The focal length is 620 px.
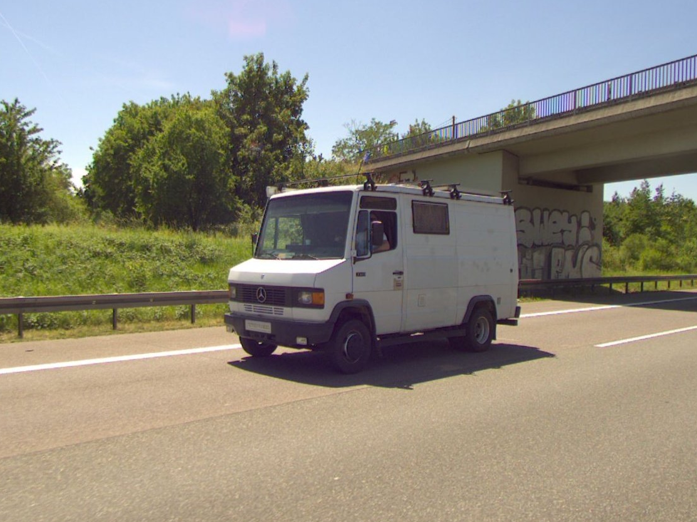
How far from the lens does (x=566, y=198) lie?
34129 millimetres

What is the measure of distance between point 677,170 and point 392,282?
1118 inches

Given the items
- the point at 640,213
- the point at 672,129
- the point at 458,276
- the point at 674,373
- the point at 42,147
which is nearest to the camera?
the point at 674,373

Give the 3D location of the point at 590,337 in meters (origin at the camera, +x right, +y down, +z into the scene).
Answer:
(4.51, 1.39, 12.53)

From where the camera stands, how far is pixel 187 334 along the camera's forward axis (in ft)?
38.5

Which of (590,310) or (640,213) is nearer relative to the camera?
(590,310)

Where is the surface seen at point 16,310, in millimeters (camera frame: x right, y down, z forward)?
(-6213, 892, 10962)

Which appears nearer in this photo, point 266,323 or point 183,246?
point 266,323

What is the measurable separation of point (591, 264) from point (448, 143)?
11179 mm

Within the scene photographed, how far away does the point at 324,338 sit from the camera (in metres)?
8.23

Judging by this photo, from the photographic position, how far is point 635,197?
72714 mm

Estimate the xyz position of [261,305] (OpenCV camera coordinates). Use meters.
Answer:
(-1.31, 0.64, 9.15)

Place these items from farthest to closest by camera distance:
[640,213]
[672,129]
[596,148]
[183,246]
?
1. [640,213]
2. [596,148]
3. [672,129]
4. [183,246]

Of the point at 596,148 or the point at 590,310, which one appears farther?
the point at 596,148

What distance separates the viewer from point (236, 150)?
128 ft

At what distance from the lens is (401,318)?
9100mm

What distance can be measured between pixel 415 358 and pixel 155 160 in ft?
79.6

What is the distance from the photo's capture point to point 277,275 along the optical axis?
8827mm

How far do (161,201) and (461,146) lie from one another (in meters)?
15.3

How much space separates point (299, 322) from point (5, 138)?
2566 cm

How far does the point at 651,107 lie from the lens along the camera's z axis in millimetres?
22386

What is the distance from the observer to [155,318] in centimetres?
1506

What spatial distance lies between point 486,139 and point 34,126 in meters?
21.8
